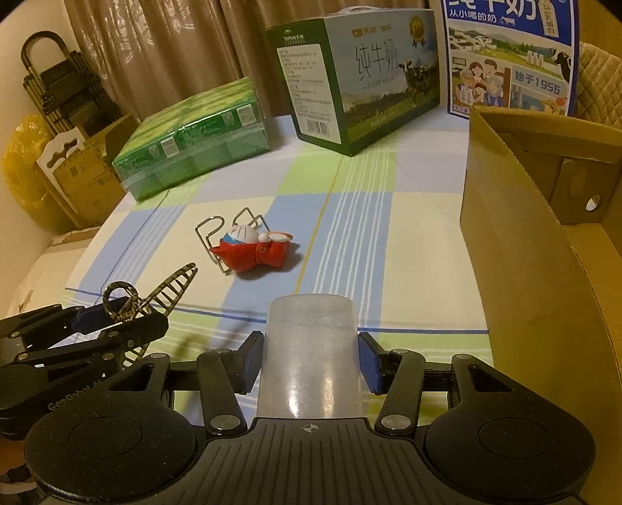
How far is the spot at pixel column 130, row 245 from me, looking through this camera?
37.8 cm
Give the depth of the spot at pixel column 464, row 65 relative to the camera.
33.8 cm
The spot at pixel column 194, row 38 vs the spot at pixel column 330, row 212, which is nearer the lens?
the spot at pixel column 330, row 212
